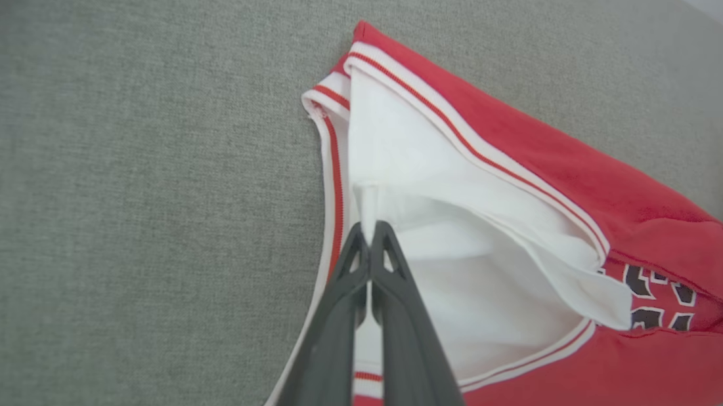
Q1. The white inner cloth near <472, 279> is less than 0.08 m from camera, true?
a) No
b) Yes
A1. a)

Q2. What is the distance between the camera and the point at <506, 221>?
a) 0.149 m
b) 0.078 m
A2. a)

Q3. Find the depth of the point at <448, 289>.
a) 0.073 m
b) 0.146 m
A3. b)

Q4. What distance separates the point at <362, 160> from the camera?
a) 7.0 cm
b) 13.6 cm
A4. b)

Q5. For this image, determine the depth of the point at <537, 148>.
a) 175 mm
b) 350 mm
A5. a)

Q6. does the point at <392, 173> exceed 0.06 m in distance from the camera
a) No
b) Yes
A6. b)

